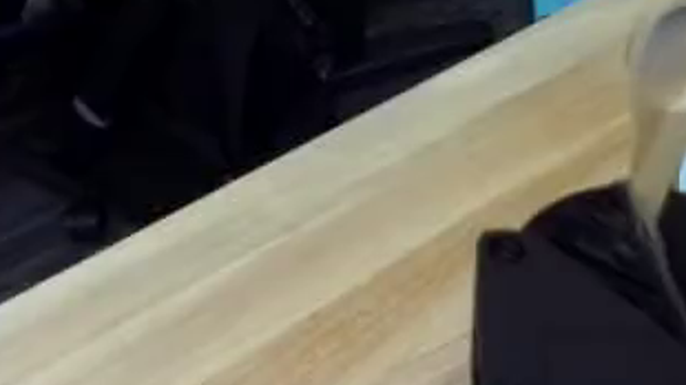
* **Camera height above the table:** 36.7 centimetres
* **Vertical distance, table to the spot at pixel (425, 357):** 0.0 centimetres
